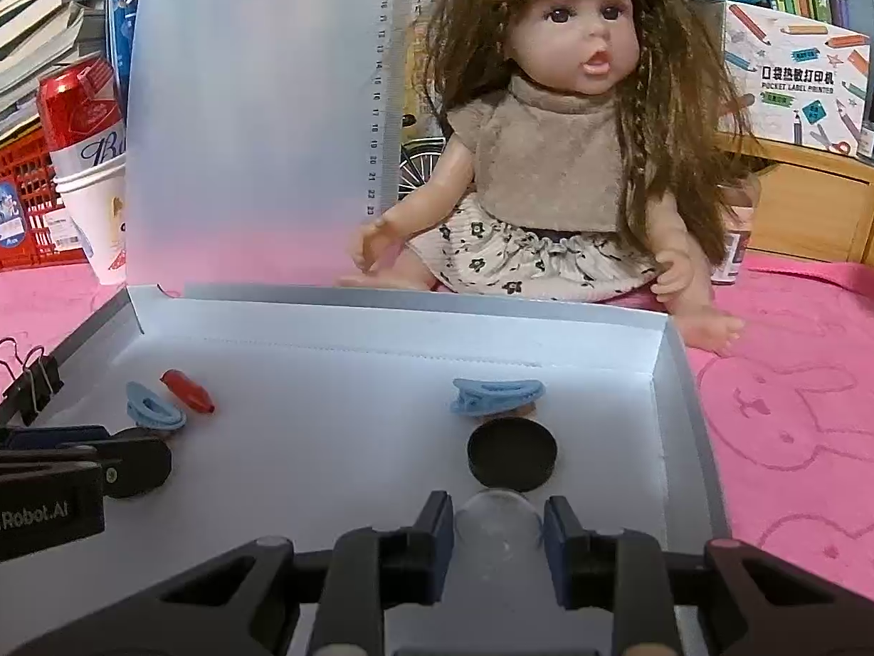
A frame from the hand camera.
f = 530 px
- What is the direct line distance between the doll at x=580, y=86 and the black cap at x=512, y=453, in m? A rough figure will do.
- My estimate is 0.18 metres.
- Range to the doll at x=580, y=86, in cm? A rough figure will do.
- I'd say 23 centimetres.
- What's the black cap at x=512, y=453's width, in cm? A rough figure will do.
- 3 centimetres or so.
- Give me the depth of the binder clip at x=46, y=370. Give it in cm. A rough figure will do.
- That's 19 centimetres.
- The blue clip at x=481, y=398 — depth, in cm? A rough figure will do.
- Around 22 centimetres.
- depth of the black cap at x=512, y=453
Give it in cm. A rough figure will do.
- Estimated at 20 centimetres.
